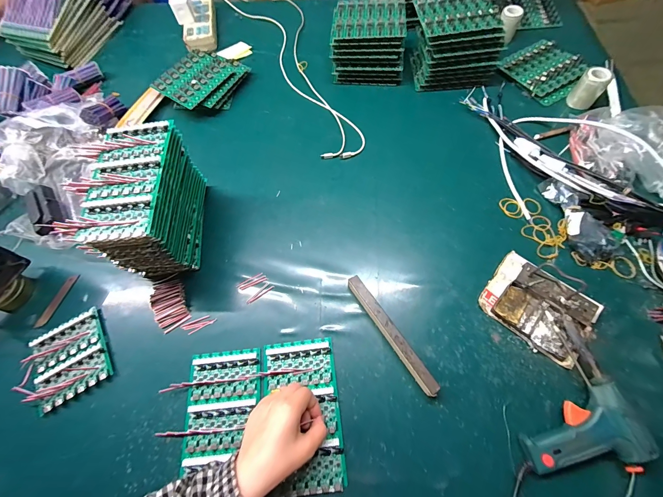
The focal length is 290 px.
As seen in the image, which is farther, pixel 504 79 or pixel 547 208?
pixel 504 79

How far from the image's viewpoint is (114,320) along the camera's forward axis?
1.584ft

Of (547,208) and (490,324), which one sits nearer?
(490,324)

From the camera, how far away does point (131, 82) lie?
0.743 m

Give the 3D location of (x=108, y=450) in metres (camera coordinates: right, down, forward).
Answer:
(-0.308, 0.280, 0.400)

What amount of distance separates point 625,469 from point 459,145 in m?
0.548

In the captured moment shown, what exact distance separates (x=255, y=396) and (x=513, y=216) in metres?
0.525

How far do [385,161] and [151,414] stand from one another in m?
0.584

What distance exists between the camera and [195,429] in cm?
40.0

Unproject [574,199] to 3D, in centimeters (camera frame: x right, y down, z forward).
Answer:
(41.7, -8.3, 49.8)

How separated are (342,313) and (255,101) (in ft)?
1.746

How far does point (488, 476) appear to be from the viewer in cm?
36.7

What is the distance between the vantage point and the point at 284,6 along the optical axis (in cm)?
81.3

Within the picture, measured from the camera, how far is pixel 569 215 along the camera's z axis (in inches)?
19.24

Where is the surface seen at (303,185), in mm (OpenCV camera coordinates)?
(-55, -127, 579)

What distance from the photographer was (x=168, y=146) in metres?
0.416

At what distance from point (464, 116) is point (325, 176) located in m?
0.330

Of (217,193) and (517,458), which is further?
(217,193)

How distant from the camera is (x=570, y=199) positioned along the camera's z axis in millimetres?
501

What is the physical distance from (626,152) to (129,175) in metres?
0.789

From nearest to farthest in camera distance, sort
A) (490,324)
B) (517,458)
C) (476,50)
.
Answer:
(517,458)
(490,324)
(476,50)

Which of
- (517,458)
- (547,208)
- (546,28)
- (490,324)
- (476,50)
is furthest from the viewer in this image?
(546,28)

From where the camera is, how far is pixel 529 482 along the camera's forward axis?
34.9cm
